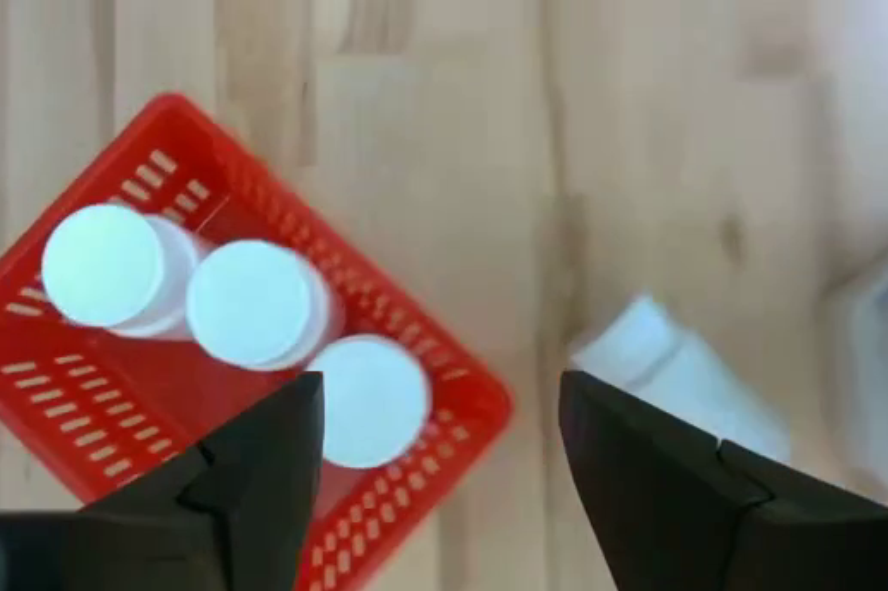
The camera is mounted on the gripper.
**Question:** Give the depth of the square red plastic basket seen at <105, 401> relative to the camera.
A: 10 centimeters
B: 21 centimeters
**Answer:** B

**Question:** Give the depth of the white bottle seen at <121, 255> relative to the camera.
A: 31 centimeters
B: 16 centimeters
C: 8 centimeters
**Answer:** B

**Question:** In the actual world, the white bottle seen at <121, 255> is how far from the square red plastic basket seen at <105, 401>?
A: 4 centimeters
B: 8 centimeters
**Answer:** B

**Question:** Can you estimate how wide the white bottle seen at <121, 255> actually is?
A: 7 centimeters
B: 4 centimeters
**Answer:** B

